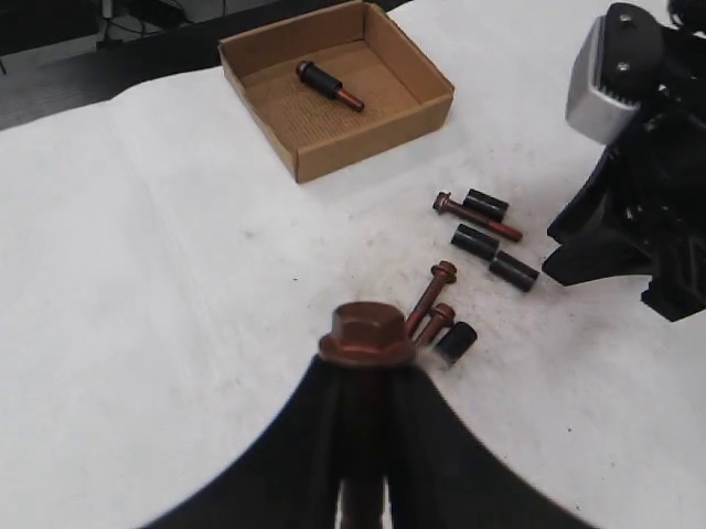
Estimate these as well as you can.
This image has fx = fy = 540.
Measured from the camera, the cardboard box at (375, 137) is 45.7 centimetres away.
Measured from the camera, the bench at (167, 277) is 39.9 centimetres away.
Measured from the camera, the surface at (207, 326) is 38.0 centimetres away.
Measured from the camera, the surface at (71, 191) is 43.8 centimetres away.
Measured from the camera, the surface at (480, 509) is 6.4 centimetres away.
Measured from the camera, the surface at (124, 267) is 40.2 centimetres away.
